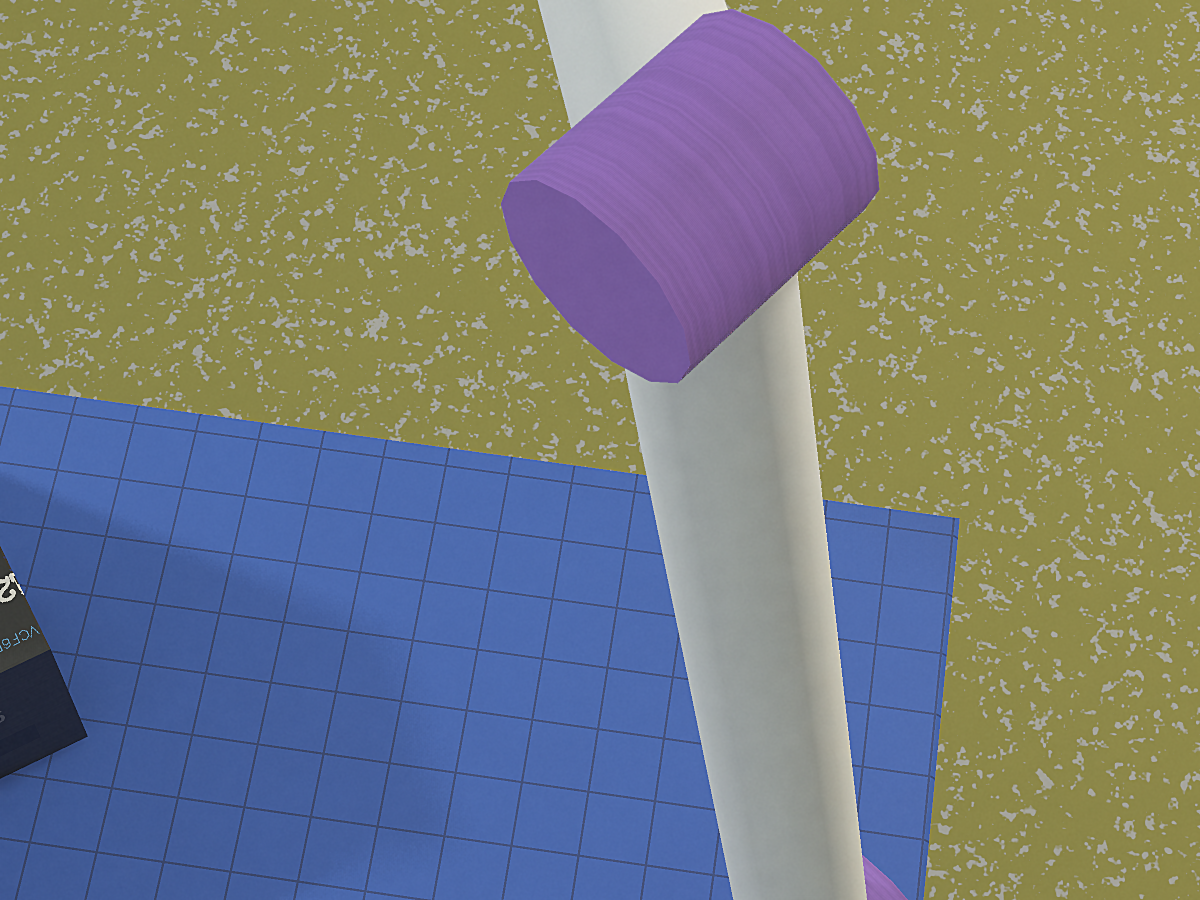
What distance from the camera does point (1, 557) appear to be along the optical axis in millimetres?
1033

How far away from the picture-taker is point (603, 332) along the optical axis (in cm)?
60.2

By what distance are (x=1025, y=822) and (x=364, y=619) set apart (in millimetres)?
800

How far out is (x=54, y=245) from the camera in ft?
6.532

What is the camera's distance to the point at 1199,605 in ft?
6.167

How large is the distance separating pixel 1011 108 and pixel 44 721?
1.177 meters

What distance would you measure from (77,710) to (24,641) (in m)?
0.094

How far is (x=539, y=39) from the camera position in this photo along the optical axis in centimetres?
207.8

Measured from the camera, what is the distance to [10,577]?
102.9cm

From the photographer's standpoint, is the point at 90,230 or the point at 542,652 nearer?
the point at 542,652

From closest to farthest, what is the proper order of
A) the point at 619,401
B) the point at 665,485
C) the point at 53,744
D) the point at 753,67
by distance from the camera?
the point at 753,67 → the point at 665,485 → the point at 53,744 → the point at 619,401

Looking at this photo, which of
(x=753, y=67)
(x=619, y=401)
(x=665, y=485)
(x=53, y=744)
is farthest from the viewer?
(x=619, y=401)

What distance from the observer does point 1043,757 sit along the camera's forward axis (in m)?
1.829

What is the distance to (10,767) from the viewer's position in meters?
1.087

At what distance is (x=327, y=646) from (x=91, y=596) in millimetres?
100

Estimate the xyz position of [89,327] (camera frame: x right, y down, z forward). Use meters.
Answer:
(-0.365, -0.087, 1.961)

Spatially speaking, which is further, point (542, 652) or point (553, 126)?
point (553, 126)

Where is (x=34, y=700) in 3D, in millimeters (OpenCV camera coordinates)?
(-216, 95, 1047)

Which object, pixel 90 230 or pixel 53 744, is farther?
pixel 90 230

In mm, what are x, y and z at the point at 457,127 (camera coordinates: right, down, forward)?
(-106, -240, 2042)

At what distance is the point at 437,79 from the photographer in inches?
81.13

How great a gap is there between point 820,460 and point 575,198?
1.371 meters

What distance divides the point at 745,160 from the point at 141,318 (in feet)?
4.721
